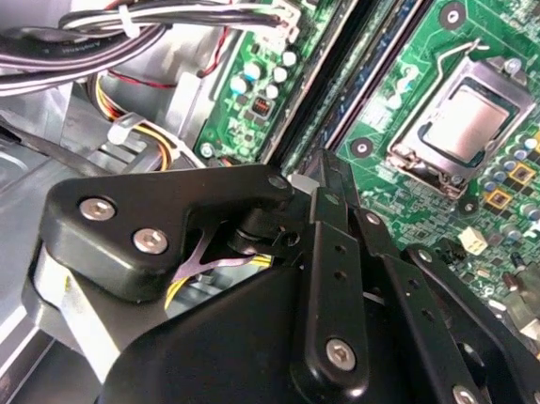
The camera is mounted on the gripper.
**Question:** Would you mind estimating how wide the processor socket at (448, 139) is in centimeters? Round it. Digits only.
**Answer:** 7

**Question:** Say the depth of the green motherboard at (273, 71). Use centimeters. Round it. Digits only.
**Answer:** 18

